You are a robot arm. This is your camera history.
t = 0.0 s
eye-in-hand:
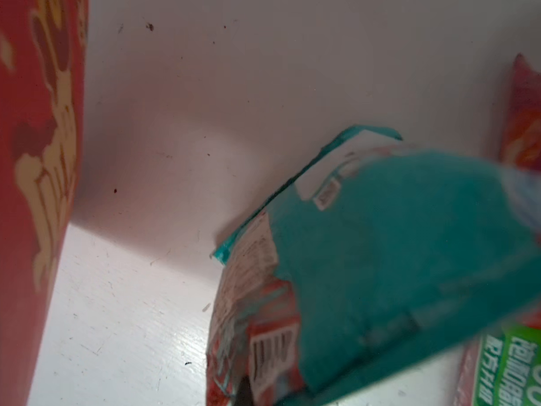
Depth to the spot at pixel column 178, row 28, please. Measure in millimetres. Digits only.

216

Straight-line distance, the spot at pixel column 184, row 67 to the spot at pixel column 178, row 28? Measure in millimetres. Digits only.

26

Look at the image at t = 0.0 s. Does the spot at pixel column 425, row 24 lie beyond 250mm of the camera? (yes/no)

no

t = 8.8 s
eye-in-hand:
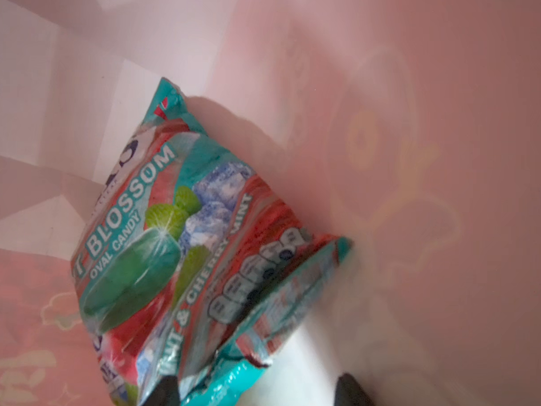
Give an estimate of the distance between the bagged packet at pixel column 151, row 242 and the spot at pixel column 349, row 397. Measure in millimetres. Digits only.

105

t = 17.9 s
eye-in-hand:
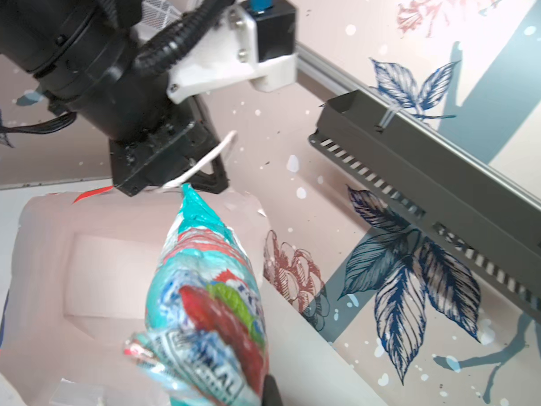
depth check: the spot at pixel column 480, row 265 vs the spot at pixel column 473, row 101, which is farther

spot at pixel column 473, row 101

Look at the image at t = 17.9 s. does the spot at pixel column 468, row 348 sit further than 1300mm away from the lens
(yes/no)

no

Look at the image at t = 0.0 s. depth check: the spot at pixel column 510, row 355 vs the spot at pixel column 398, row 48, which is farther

spot at pixel column 398, row 48

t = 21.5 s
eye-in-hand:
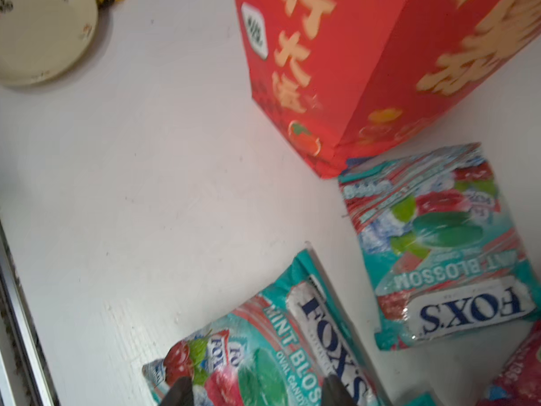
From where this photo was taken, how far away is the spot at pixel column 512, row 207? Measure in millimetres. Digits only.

281

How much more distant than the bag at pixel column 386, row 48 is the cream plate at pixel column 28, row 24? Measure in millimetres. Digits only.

204

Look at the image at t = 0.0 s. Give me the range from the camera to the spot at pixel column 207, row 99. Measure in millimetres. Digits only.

211

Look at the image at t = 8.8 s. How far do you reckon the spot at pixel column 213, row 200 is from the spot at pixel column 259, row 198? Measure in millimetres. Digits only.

24

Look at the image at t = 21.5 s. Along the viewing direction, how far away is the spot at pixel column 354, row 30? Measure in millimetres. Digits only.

147

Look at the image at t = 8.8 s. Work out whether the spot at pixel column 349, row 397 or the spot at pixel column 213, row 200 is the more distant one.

spot at pixel column 213, row 200

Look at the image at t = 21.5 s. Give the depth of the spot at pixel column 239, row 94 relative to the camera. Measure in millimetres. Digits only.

320

